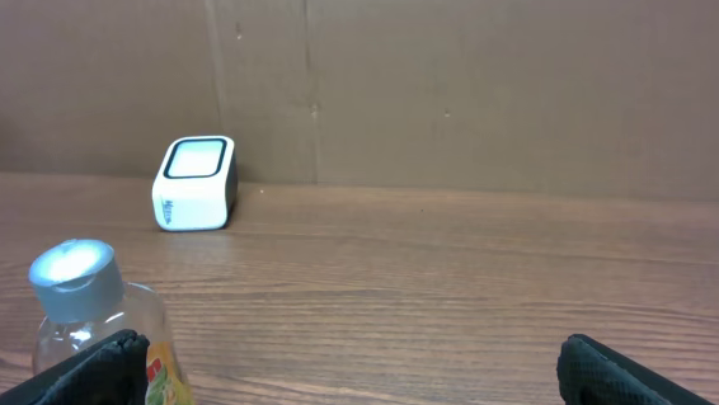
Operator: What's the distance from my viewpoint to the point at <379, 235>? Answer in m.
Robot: The camera is 0.506 m from the point at <379, 235>.
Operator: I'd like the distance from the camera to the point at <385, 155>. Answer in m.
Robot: Roughly 0.622 m from the viewpoint.
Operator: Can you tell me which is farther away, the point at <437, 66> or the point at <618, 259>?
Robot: The point at <437, 66> is further.
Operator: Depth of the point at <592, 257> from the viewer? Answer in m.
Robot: Its depth is about 0.454 m.
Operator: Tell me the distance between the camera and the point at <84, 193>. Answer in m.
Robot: Somewhere near 0.643 m.
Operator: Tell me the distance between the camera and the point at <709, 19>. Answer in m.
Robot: Depth: 0.487 m.
